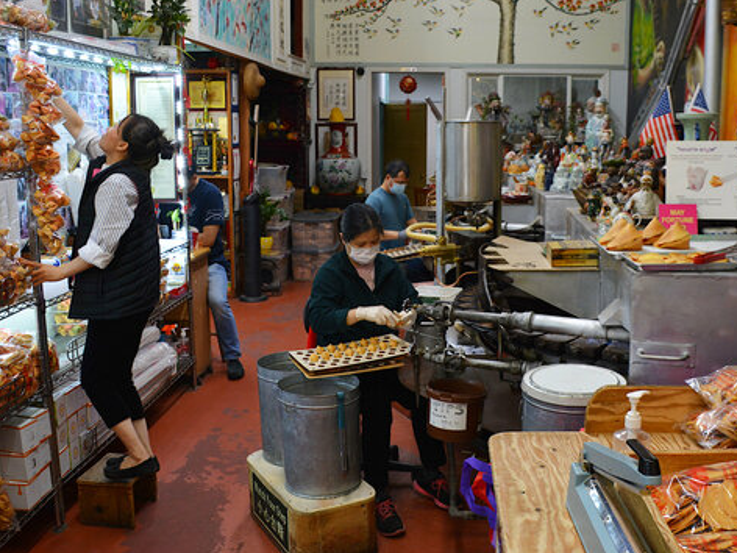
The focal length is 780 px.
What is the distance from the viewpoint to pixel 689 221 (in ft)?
10.1

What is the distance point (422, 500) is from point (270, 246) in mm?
5028

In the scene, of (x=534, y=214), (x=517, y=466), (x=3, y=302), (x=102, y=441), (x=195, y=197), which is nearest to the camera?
(x=517, y=466)

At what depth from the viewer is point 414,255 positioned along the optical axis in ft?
13.2

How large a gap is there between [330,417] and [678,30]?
20.8 feet

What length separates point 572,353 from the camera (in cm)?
310

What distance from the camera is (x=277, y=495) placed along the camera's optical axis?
313 cm

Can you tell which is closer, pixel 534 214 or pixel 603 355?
pixel 603 355

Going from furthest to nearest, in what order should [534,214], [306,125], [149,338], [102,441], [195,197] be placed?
[306,125] > [534,214] > [195,197] > [149,338] > [102,441]

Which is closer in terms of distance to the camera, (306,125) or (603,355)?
(603,355)

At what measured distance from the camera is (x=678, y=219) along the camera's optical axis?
3086mm

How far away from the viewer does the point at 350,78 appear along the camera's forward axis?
33.0 ft

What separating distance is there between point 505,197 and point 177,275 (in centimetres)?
314

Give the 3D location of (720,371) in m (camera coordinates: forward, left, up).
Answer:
(2.16, -0.99, -0.26)

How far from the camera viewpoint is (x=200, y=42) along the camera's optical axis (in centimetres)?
606

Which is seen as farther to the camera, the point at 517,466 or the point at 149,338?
the point at 149,338

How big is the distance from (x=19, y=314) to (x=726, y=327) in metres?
3.10

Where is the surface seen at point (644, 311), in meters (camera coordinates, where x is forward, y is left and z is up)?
(2.52, -0.90, -0.11)

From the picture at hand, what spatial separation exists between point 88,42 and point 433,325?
2.16 metres

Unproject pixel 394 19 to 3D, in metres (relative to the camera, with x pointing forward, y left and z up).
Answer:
(9.95, -0.33, 3.30)

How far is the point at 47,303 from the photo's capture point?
138 inches

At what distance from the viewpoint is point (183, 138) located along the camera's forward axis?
4873mm

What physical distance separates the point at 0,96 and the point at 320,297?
1.98 metres
